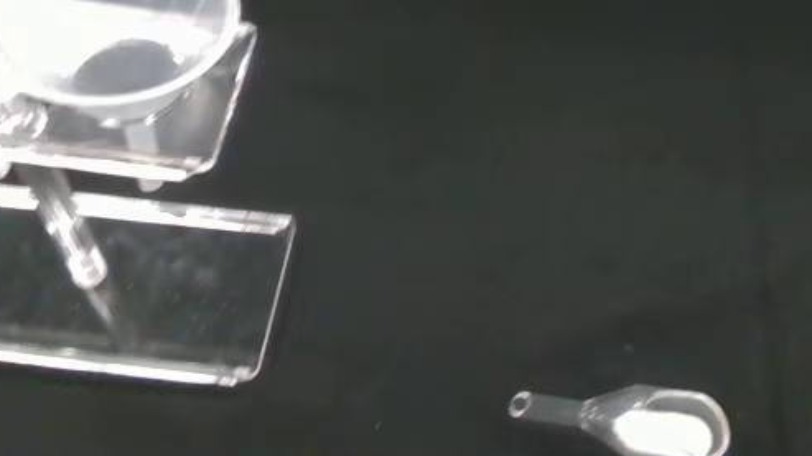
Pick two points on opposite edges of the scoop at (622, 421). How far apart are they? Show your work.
Real size ≈ 10.9 cm
Opposite edges: (509, 407), (729, 435)
Size in the image = √((729 − 509)² + (435 − 407)²) = 222 px
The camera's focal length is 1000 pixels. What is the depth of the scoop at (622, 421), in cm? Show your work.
Depth = focal length × real size / size in the image = 1000 × 10.9 / 222 = 49.1 cm
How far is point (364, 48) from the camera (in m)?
0.654
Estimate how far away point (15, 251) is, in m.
0.543
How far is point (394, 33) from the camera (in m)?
0.664
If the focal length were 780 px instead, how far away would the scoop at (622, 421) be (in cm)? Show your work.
Depth = focal length × real size / size in the image = 780 × 10.9 / 222 = 38.3 cm
